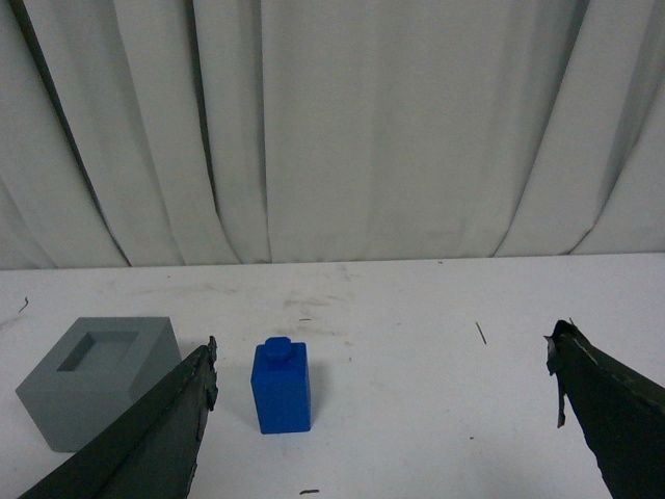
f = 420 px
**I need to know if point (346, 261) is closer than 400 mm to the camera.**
No

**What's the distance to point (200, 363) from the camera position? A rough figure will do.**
91 mm

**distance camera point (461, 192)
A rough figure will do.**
554 mm

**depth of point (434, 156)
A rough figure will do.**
520 mm

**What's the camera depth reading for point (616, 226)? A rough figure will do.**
593 mm

